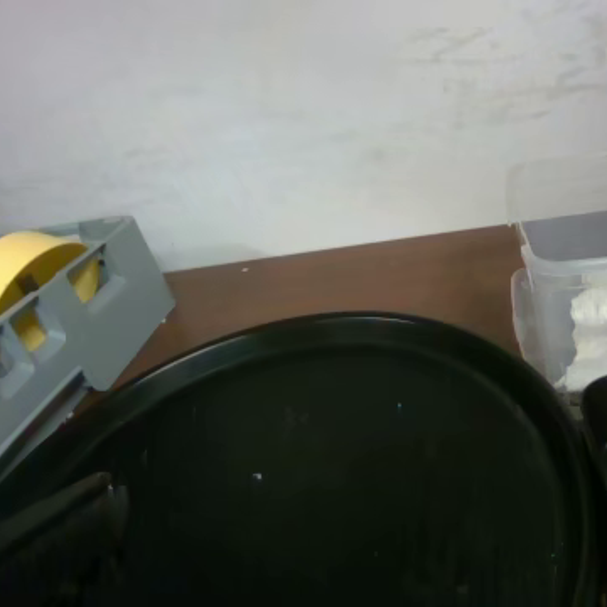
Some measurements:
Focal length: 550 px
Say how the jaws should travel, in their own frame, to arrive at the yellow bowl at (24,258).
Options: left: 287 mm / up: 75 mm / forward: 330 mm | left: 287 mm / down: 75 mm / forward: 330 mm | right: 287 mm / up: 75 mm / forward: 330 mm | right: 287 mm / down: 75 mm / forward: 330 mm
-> left: 287 mm / down: 75 mm / forward: 330 mm
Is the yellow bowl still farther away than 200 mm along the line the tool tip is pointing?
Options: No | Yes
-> Yes
